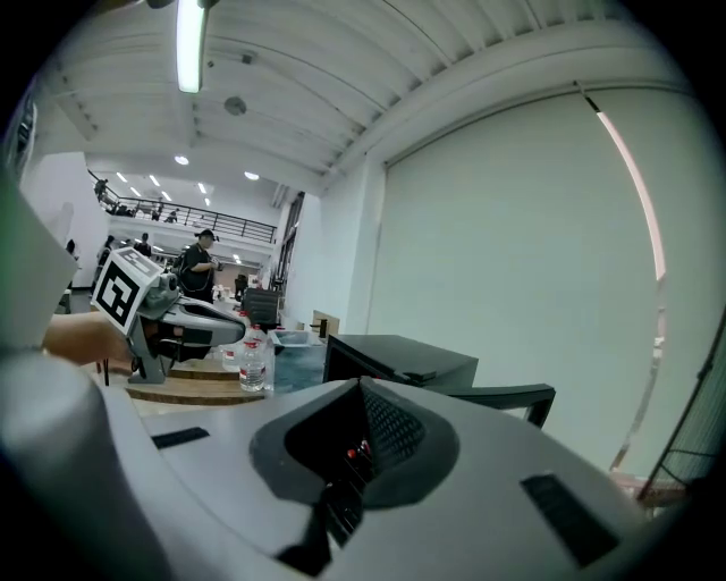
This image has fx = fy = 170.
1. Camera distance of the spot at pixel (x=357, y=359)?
1.4 feet
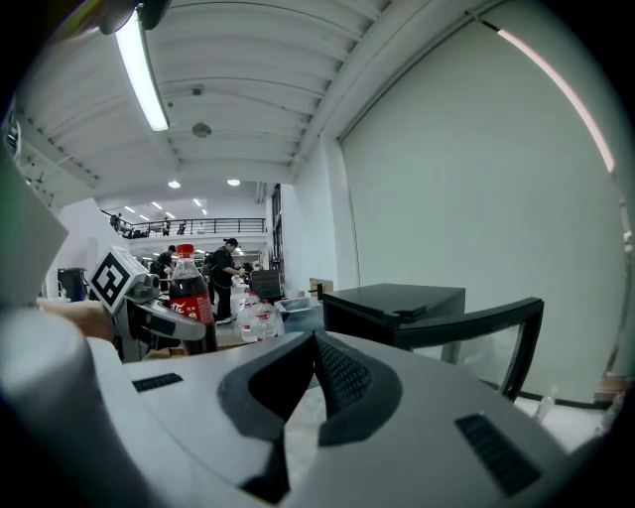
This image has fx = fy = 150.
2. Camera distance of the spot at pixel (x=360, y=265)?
4.4 feet
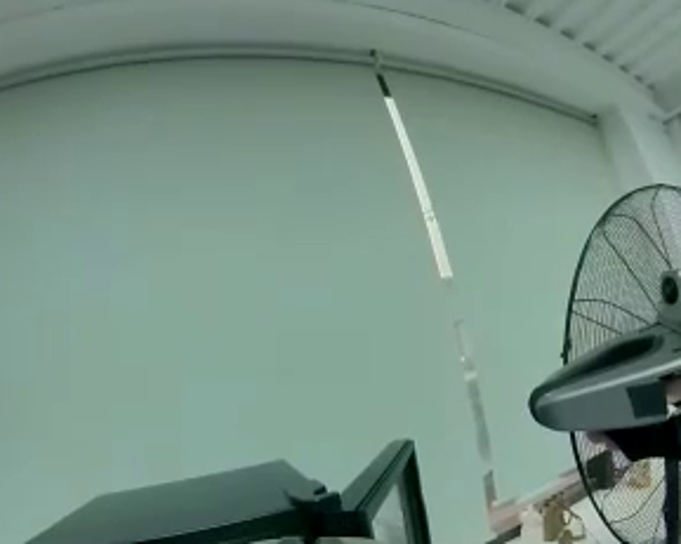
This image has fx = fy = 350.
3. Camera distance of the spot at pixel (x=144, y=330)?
3.0 feet
